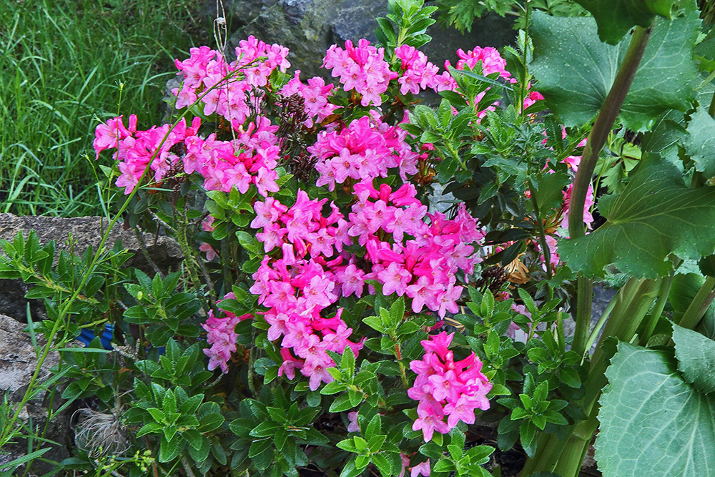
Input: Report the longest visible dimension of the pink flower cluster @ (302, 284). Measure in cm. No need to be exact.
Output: 18 cm.
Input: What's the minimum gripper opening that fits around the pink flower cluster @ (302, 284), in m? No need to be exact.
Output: 0.10 m.
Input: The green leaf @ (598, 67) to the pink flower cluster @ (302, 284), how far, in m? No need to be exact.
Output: 0.31 m.
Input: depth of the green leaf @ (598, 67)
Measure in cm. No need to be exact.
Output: 82 cm.
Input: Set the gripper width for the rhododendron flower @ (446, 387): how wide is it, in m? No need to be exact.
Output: 0.07 m.
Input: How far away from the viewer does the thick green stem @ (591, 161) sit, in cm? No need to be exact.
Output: 80 cm.
